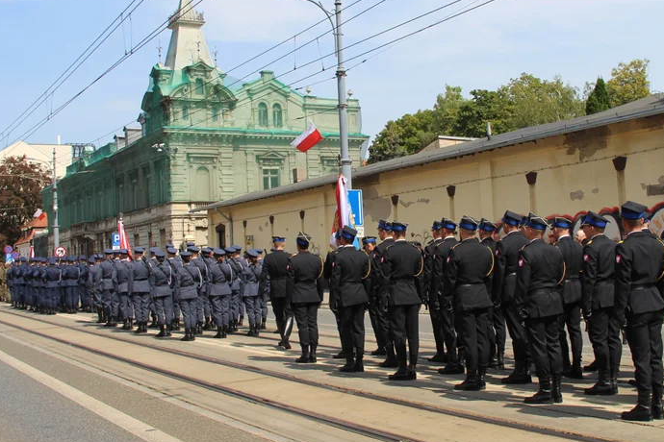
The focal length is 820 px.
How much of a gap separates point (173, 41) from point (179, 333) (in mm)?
42677

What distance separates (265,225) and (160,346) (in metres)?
24.1

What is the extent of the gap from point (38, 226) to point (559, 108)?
43429mm

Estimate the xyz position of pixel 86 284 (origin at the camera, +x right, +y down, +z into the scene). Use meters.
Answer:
(-8.30, 2.16, 28.36)

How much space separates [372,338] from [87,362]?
4.93 meters

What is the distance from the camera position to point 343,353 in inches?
459

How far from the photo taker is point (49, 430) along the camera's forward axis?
26.5 feet

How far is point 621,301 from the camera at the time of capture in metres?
7.28

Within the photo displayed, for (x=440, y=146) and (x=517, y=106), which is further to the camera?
(x=517, y=106)

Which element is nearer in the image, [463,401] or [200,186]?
[463,401]

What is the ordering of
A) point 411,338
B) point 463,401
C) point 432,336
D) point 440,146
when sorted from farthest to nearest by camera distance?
1. point 440,146
2. point 432,336
3. point 411,338
4. point 463,401

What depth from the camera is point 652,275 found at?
715 cm

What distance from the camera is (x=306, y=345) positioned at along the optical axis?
12.1 meters

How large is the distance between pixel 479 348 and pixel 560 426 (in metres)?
2.05

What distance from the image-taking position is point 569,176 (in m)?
22.2

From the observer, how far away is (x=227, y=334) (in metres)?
17.3

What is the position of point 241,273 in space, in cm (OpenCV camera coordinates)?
(-184, 106, 1683)

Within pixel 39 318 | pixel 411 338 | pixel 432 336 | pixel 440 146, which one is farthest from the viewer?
pixel 440 146

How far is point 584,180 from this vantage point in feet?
71.4

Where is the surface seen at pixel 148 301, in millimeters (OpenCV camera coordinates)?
(-4144, 1818, 18925)

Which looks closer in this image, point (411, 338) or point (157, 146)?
point (411, 338)

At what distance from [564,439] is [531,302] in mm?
1856

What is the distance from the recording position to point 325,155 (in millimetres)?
57702
